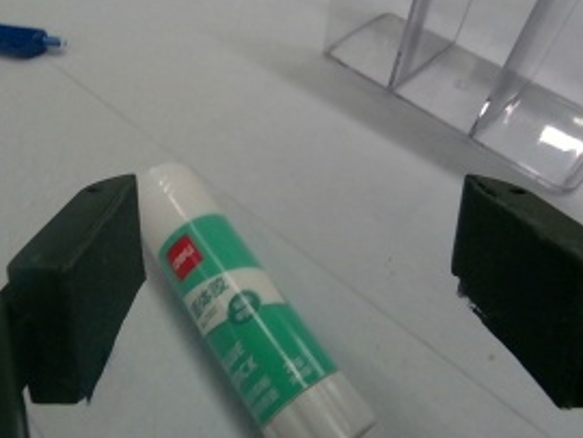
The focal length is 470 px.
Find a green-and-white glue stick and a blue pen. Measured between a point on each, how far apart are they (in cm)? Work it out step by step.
Green-and-white glue stick: pixel (303, 400), depth ≈ 11.2 cm
Blue pen: pixel (16, 42), depth ≈ 22.7 cm
Offset in the image plane ≈ 17.5 cm
Depth offset = 22.7 - 11.2 = 11.5 cm
Straight-line distance = √(offset in the image plane² + depth offset²) = √(17.5² + 11.5²) = 20.9 cm
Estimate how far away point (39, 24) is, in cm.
25.2
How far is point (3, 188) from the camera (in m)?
0.180
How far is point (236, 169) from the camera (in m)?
0.188
